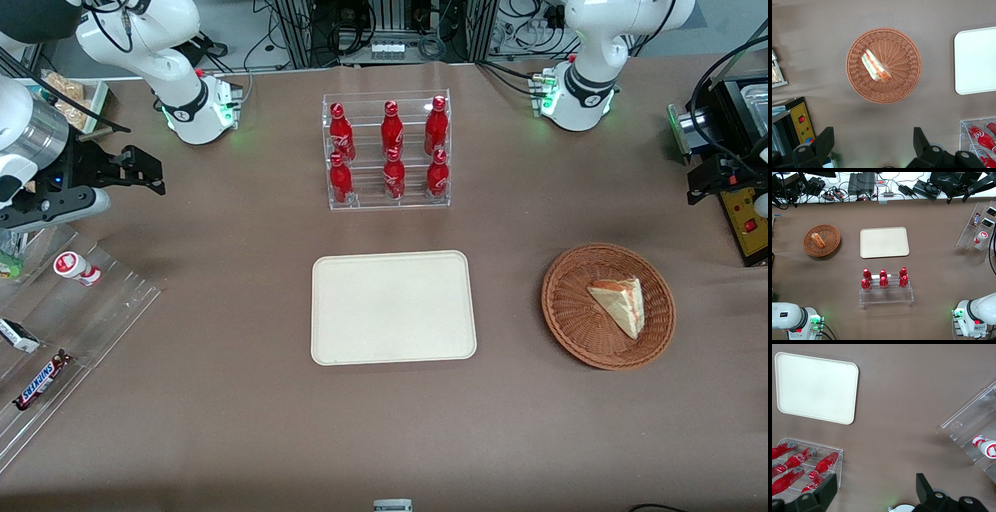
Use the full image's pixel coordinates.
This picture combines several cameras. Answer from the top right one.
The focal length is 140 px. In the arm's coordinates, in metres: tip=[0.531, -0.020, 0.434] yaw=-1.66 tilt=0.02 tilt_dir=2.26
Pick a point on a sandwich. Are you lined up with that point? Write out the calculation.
Sandwich: at (876, 67)
Where the gripper would land: (882, 81)
Gap right in the picture ≈ -0.022 m
Gap up in the picture ≈ 0.059 m
Picture right, in the arm's axes = (cos(yaw), sin(yaw)) = (cos(-1.66), sin(-1.66)) = (-0.089, -0.996)
Picture up, in the arm's axes = (-sin(yaw), cos(yaw)) = (0.996, -0.089)
Move = gap right × picture right + gap up × picture up = -0.022 × (-0.089, -0.996) + 0.059 × (0.996, -0.089) = (0.061, 0.017) m
New position = tip + move = (0.531, -0.020) + (0.061, 0.017) = (0.592, -0.003) m
Distance to move = √(0.061² + 0.017²) = 0.063 m
Lined up (within 0.02 m)? 0.063 ≥ 0.02, so no
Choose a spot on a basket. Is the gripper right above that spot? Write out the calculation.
Basket: at (856, 81)
Where the gripper would land: (882, 81)
Gap right in the picture ≈ -0.110 m
Gap up in the picture ≈ 0.001 m
Picture right, in the arm's axes = (cos(yaw), sin(yaw)) = (cos(-1.66), sin(-1.66)) = (-0.089, -0.996)
Picture up, in the arm's axes = (-sin(yaw), cos(yaw)) = (0.996, -0.089)
Move = gap right × picture right + gap up × picture up = -0.110 × (-0.089, -0.996) + 0.001 × (0.996, -0.089) = (0.011, 0.109) m
New position = tip + move = (0.531, -0.020) + (0.011, 0.109) = (0.542, 0.089) m
Distance to move = √(0.011² + 0.109²) = 0.110 m
Lined up (within 0.02 m)? 0.110 ≥ 0.02, so no
